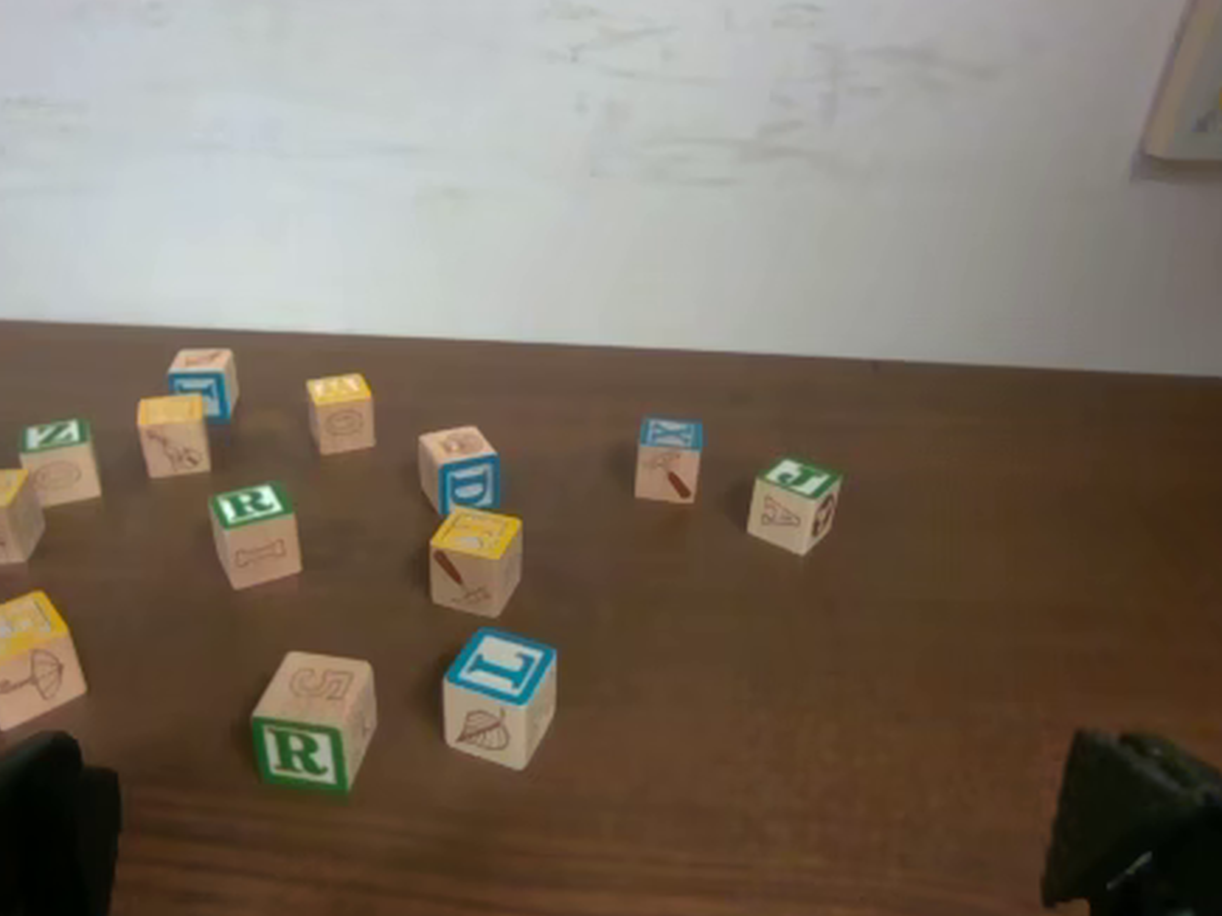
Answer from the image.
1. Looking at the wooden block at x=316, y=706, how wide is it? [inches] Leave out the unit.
1.5
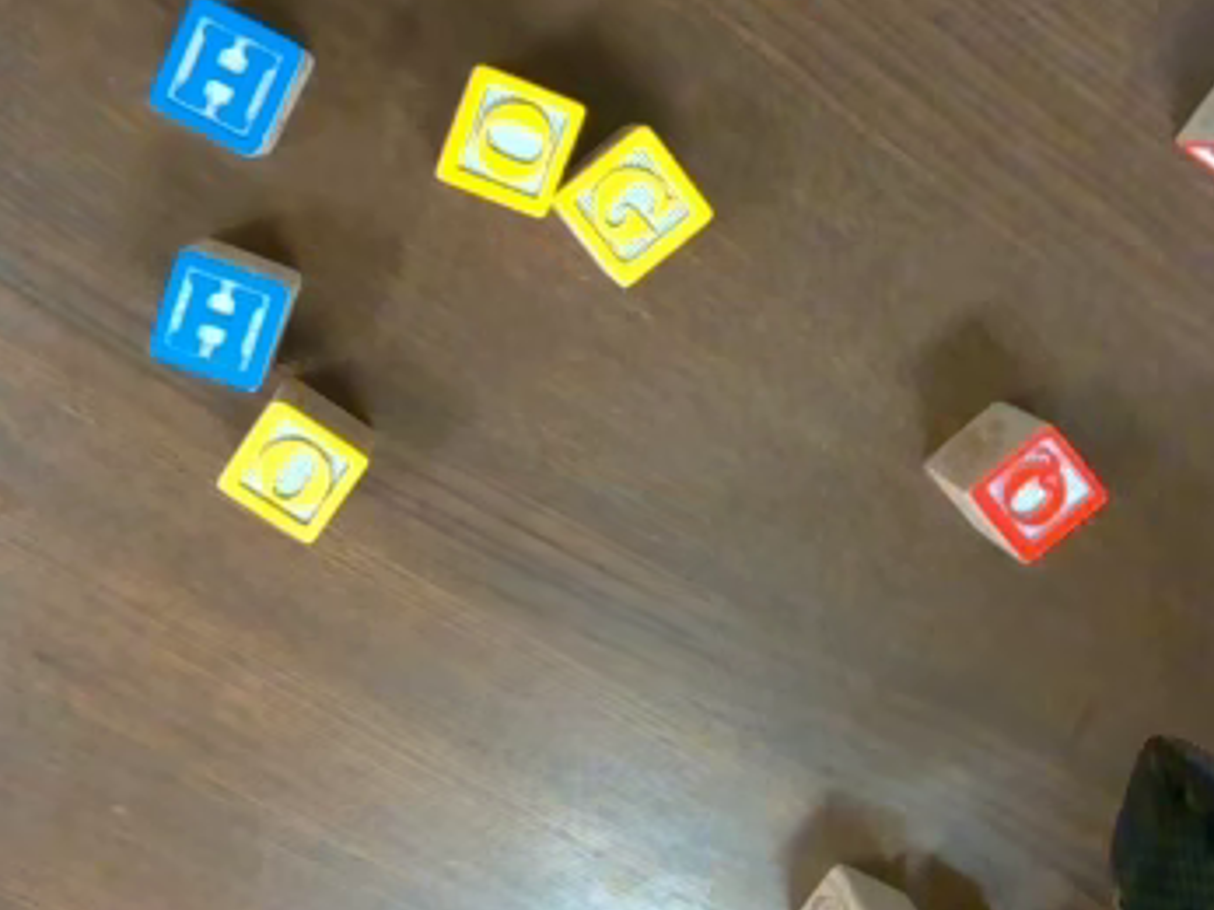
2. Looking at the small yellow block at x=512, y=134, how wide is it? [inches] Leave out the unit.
1.2
